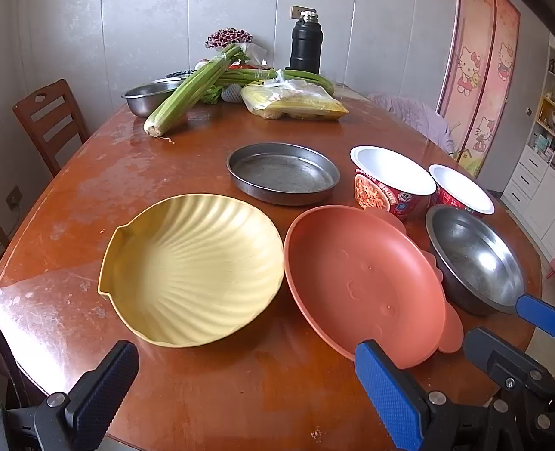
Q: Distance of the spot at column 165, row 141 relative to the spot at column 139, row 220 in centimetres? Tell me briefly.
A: Close to 25 cm.
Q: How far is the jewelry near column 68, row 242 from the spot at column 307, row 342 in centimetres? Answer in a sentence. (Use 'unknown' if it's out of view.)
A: unknown
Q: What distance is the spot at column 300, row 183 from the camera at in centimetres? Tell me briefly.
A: Looks like 33 cm.
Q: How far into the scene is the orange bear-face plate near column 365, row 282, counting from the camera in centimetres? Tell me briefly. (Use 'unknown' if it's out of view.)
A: Estimated at 21 cm.
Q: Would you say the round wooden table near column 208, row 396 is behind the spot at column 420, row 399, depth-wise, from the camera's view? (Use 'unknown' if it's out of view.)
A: Yes.
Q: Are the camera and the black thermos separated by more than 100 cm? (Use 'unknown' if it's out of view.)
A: No.
